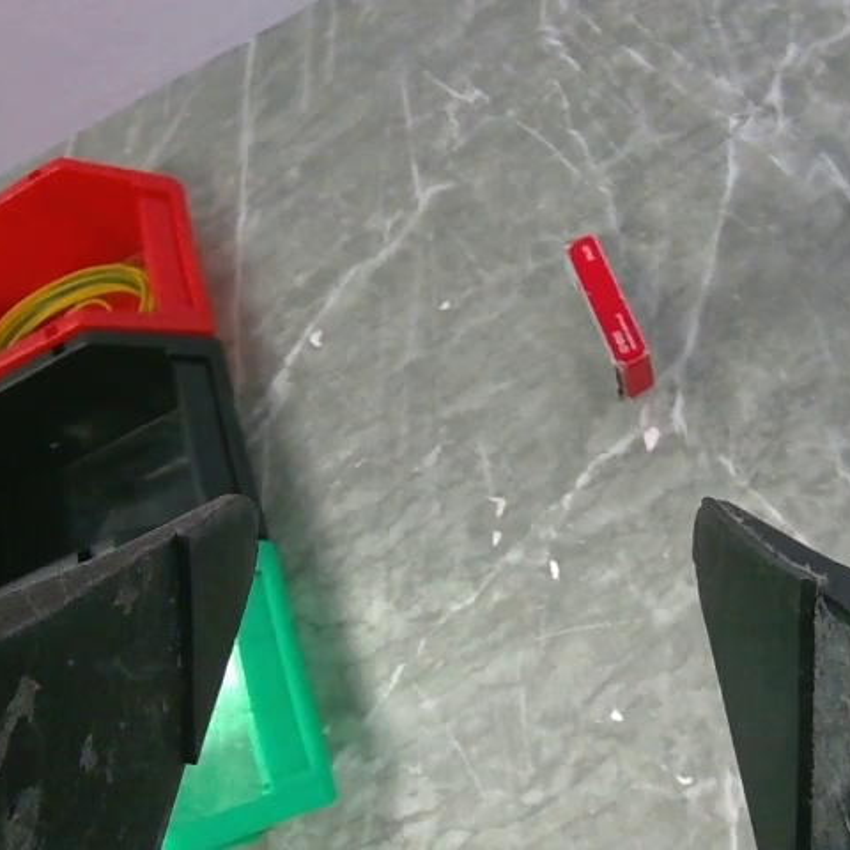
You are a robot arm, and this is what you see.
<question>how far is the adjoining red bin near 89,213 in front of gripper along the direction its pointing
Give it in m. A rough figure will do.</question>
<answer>0.30 m.</answer>
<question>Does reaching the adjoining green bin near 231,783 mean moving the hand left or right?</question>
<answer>Left.</answer>
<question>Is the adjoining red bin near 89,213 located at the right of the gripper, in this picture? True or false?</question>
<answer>False.</answer>
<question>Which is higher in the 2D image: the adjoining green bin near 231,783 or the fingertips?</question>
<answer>The fingertips.</answer>
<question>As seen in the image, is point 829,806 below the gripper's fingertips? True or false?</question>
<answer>True.</answer>
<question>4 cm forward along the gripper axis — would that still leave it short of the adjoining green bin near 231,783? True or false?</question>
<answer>False.</answer>
